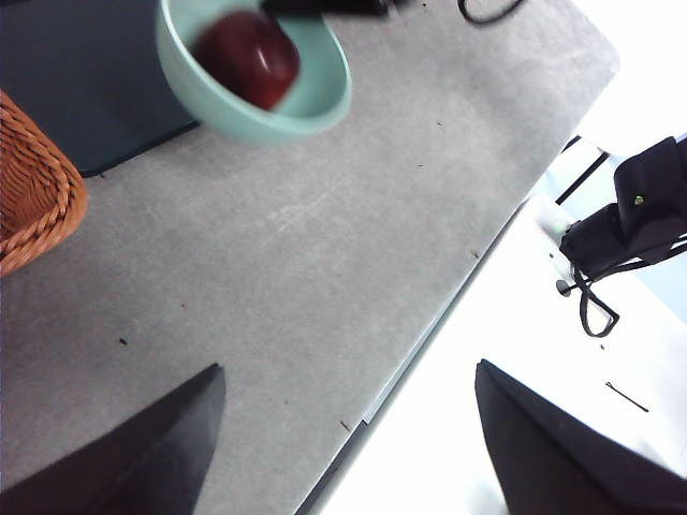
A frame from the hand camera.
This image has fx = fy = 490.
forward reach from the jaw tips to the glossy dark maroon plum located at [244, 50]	24.2 cm
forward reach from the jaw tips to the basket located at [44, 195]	16.3 cm
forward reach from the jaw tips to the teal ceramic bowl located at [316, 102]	27.6 cm
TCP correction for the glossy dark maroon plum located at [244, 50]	Left 7.1 cm, then up 8.6 cm
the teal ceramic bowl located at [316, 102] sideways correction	Left 2.8 cm
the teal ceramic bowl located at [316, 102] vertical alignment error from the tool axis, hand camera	Up 5.3 cm
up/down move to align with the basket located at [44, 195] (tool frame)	Up 0.8 cm
